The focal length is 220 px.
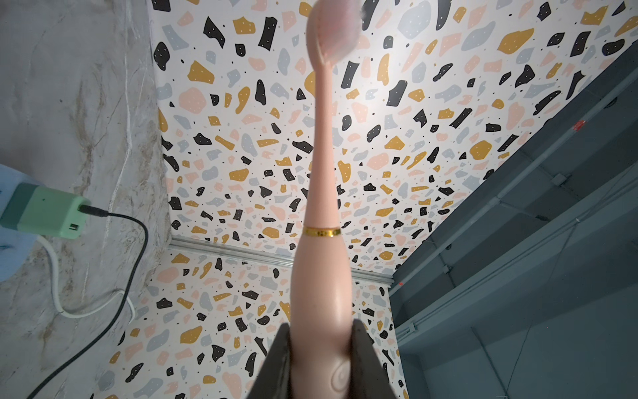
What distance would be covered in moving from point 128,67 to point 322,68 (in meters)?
0.445

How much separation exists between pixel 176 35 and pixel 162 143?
24.8 cm

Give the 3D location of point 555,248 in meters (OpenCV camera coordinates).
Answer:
(1.922, 0.301, 1.784)

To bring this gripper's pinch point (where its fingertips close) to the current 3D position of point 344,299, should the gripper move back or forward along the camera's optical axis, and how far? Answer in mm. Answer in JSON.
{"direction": "back", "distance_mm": 18}

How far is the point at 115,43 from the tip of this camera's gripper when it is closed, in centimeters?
46.1

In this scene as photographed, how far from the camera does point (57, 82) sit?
0.255 meters

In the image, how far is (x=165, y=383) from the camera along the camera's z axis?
57.7cm

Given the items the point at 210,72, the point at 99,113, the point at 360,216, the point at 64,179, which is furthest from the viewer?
the point at 360,216

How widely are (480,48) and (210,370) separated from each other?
3.290 ft

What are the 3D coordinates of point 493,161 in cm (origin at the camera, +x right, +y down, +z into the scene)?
(54.3, -13.2, 68.2)

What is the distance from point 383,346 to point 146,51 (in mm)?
1105

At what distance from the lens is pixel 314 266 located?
76 millimetres

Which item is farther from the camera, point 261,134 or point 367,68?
point 261,134

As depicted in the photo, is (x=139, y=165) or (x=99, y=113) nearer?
(x=99, y=113)

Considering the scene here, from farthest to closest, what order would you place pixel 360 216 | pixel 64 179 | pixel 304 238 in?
pixel 360 216 > pixel 64 179 > pixel 304 238

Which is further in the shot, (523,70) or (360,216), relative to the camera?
(360,216)

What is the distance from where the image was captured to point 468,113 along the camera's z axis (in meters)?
0.573

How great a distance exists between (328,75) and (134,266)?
648mm

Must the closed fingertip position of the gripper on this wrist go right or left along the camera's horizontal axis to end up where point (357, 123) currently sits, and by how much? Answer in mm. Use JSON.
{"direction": "right", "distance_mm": 108}

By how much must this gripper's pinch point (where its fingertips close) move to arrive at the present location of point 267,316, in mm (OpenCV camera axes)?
(-167, 310, 697)

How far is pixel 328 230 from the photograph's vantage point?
0.077 metres

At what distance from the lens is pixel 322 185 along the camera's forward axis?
78mm

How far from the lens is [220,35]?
44.2cm

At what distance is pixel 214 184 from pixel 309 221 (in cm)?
67.2

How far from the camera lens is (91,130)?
31.7cm

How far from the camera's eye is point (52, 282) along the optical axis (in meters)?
0.307

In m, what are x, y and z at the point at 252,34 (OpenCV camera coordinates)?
(-0.126, -0.321, 0.444)
